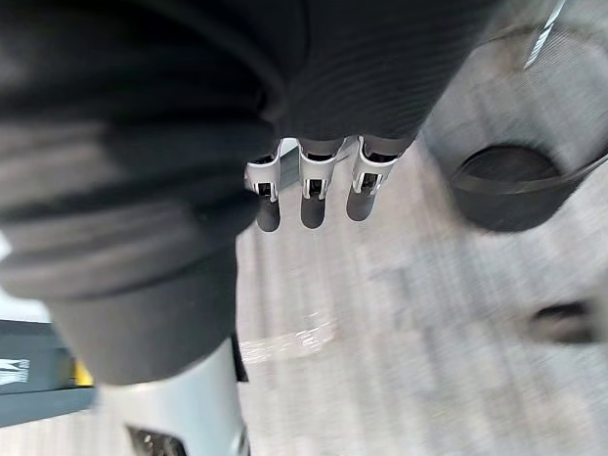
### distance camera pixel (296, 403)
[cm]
66.0 centimeters

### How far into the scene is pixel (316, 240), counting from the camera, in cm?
74.4 centimeters

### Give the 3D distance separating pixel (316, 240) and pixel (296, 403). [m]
0.383 meters

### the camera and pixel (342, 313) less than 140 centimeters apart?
yes

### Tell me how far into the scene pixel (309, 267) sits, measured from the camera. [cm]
73.4 centimeters

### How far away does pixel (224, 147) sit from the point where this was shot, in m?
0.053 meters

